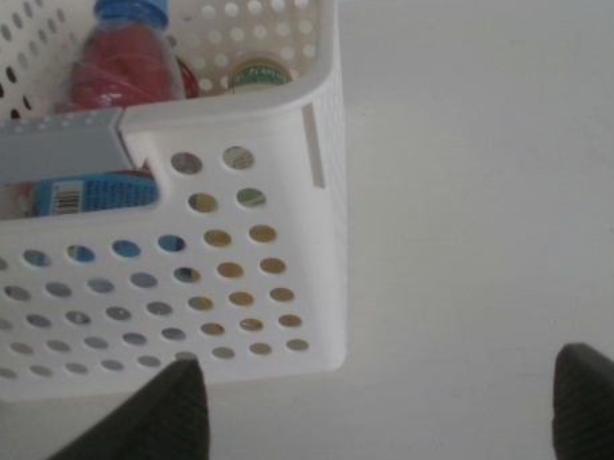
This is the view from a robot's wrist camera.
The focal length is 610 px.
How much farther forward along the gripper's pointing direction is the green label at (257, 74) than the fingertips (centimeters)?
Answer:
27.5cm
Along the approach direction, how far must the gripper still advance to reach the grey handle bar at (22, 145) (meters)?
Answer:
0.073m
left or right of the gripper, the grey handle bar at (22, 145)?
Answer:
left
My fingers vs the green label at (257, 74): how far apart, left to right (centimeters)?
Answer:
left: 6.8cm
